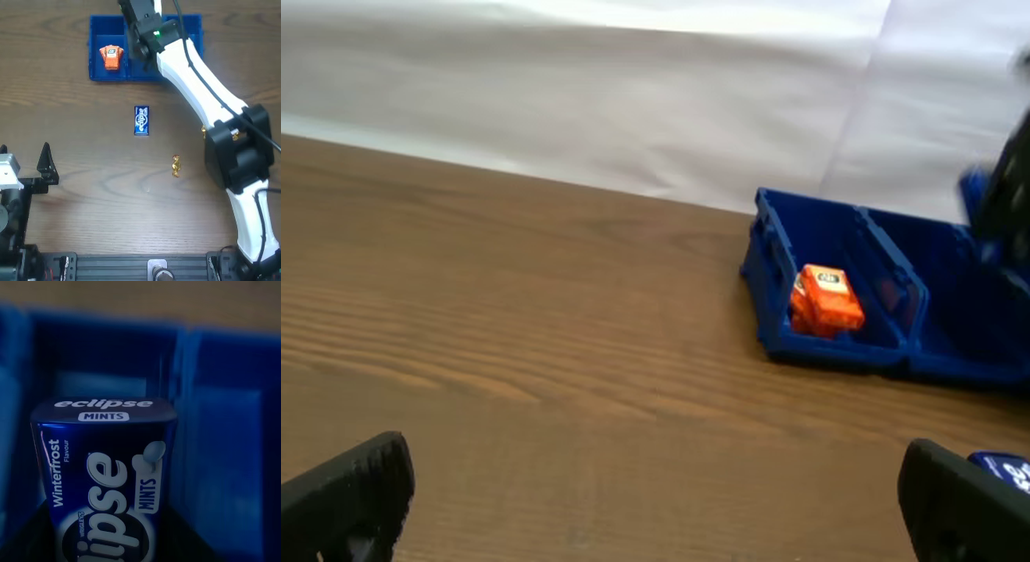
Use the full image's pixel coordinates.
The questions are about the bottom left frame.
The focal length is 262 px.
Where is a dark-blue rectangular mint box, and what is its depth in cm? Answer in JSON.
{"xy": [105, 475], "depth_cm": 6.9}
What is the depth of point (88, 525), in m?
0.072
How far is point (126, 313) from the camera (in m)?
0.246
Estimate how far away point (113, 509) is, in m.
0.071
